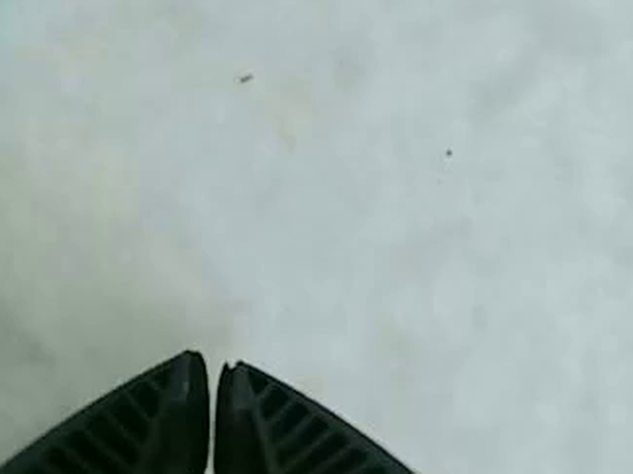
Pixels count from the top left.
**Question:** Okay, point column 59, row 216 versus point column 508, row 30: which one's closer to the camera?
**Answer:** point column 59, row 216

**Question:** distance from camera to point column 232, row 410 in millimetres?
**Answer:** 121 mm

**Question:** Check whether the distance from the camera to point column 67, row 249 exceeds 400 mm.
**Answer:** nope

**Question:** How far from the camera would you say point column 549, row 200 is in millimetres?
**Answer:** 183 mm

**Question:** What depth would a depth sensor at the camera report for point column 187, row 165 in millimetres?
**Answer:** 168 mm

**Question:** Compute the depth of point column 198, row 286 in camera coordinates. (Unit: millimetres)
**Answer:** 166 mm

**Question:** How long would a straight line from point column 508, row 30 to point column 232, row 410 be in millimetres?
**Answer:** 106 mm

